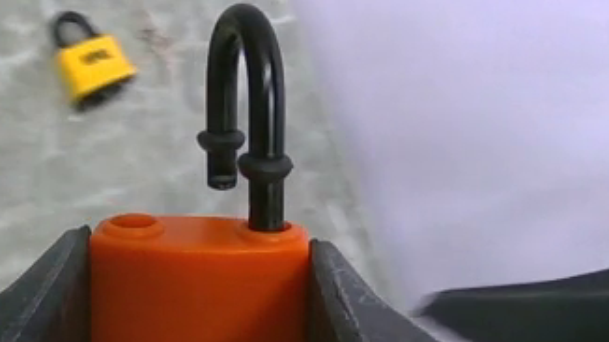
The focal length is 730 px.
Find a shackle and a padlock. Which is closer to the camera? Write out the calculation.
Shackle: pixel (243, 28), depth ≈ 13.8 cm
Padlock: pixel (94, 66), depth ≈ 50.2 cm
Comparison: 13.8 < 50.2
Closer: shackle
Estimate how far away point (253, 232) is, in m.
0.137
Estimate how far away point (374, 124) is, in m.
0.717
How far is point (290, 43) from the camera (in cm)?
68.3
